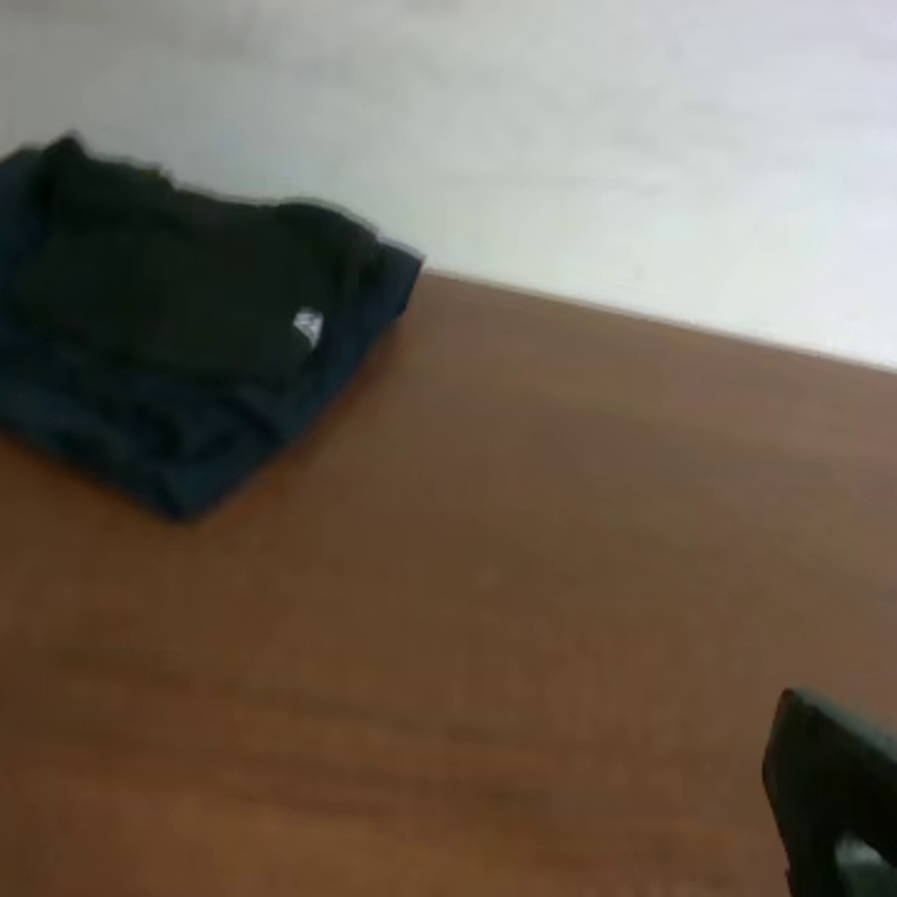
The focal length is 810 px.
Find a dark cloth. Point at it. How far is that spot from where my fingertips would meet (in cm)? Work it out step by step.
Where the fingertips would meet: at (373, 736), depth ≈ 9.5 cm
Dark cloth: at (188, 282), depth ≈ 39.5 cm
Forward = object depth - fingertip depth = 39.5 - 9.5 = 30.0 cm
Right of the fingertips ≈ -9.4 cm
Down from the fingertips ≈ -11.6 cm
Distance = √(forward² + right² + down²) = √(30.0² + (-9.4)² + (-11.6)²) = 33.5 cm
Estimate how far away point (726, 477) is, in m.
0.432
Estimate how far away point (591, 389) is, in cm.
48.6
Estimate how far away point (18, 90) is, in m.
0.554
